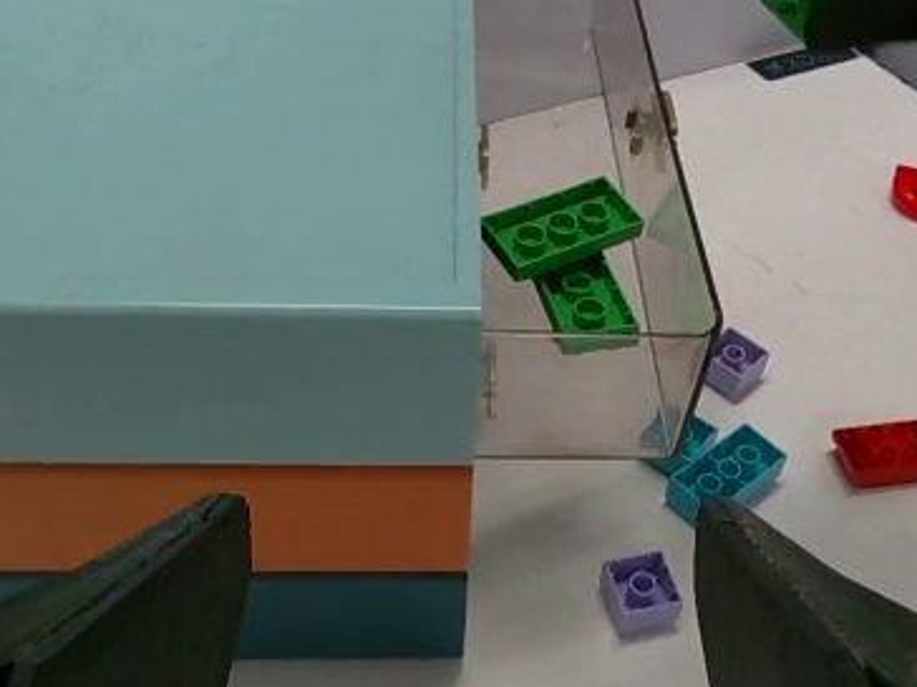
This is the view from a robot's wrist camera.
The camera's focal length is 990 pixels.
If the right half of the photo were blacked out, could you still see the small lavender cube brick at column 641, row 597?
No.
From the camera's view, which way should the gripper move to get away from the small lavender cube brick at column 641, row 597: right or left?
Left.
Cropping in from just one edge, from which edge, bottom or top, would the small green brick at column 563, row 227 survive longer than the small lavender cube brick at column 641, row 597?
Bottom.
